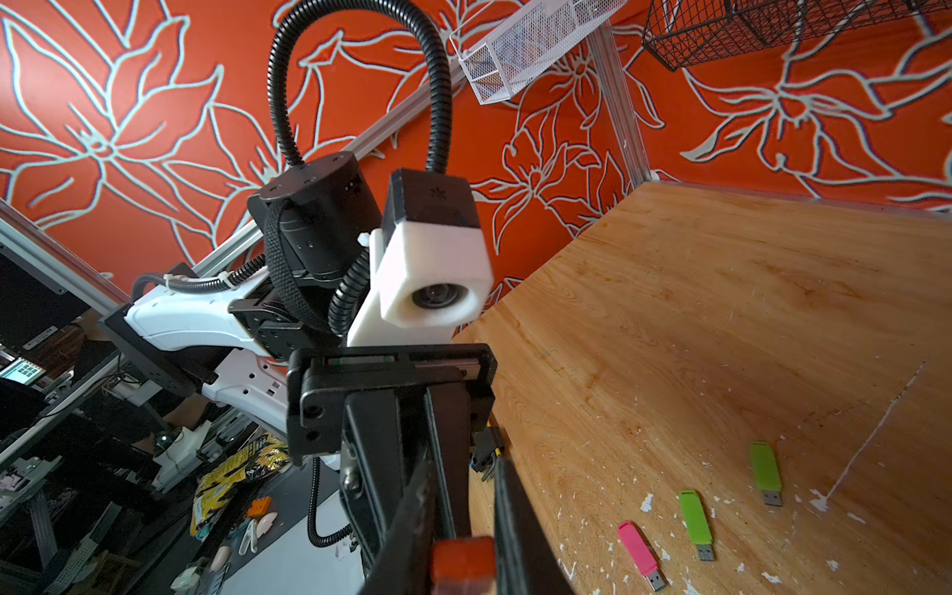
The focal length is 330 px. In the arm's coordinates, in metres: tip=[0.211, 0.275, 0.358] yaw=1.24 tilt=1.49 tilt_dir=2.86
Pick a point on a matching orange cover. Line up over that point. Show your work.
Matching orange cover: at (464, 564)
Going straight down, the gripper lands: below the image
Error right in the image ≈ 0.010 m
Error up in the image ≈ -0.025 m, after correcting for the viewing angle (in raw pixels, the point is above the landing spot)
Image right, in the arm's axes = (cos(yaw), sin(yaw)) = (cos(1.24), sin(1.24)) = (0.325, 0.946)
Image up, in the arm's axes = (-sin(yaw), cos(yaw)) = (-0.946, 0.325)
Move = error right · image right + error up · image up = 0.010 · (0.325, 0.946) + (-0.025) · (-0.946, 0.325) = (0.027, 0.001) m
Target = tip + move = (0.211, 0.275) + (0.027, 0.001) = (0.238, 0.276) m
Length of the move = √(0.027² + 0.001²) = 0.027 m
Lined up to begin with (within 0.02 m)? 0.027 ≥ 0.02, so no
